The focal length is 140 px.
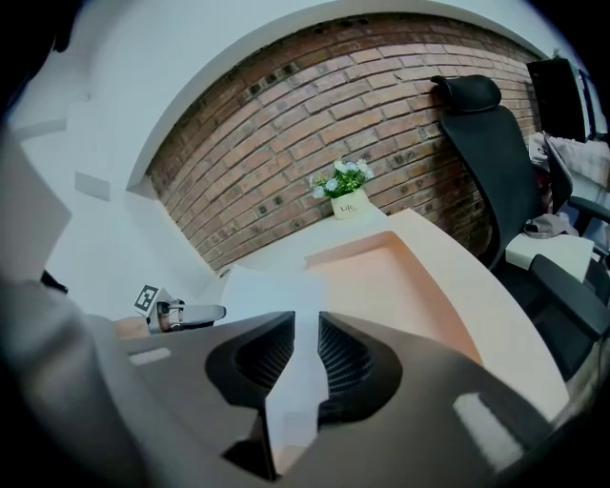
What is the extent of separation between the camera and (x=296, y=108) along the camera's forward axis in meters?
0.382

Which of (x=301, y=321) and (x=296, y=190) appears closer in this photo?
(x=301, y=321)

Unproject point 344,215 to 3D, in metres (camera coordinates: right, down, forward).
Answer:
(0.120, -0.085, 0.455)

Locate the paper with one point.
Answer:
(267,286)

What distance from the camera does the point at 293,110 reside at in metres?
0.386

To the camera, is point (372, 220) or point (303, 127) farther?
point (303, 127)

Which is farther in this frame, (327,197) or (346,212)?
(327,197)

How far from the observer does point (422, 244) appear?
15.3 centimetres

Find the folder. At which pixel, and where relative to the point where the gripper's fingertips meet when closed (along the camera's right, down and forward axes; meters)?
(399, 275), offset (0.151, 0.000, 0.094)

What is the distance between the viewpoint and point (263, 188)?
52.8 cm

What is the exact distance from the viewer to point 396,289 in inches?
7.33

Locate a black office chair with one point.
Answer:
(480, 143)

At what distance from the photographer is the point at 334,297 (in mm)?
234

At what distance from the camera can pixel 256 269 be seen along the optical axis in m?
0.497

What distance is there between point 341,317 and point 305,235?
43.9 centimetres

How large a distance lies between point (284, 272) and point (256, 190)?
13.71 inches

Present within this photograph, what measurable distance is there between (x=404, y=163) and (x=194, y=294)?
111.4 centimetres

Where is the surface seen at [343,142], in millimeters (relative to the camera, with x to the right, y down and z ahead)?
(123, -341, 430)

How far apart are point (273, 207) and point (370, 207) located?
1.193ft

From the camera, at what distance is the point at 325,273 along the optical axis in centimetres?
29.9
